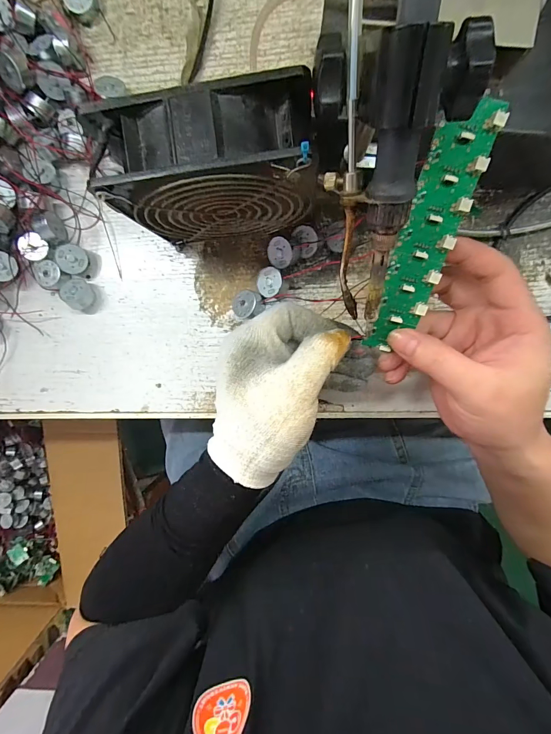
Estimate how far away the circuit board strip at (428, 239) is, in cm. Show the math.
Endpoints: (487, 96), (382, 350)
Physical size ~ 15.8 cm
Size in the image = sqrt((487 - 382)**2 + (350 - 96)**2) = 275 px
Focal length ~ 340 px
Distance from the camera = focal length * physical size / size in the image = 340 * 15.8 / 275 = 19.5 cm
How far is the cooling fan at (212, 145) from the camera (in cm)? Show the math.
Endpoints: (90, 166), (316, 166)
Physical size ~ 15.0 cm
Size in the image = 316 - 90 = 226 px
Distance from the camera = focal length * physical size / size in the image = 340 * 15.0 / 226 = 22.6 cm
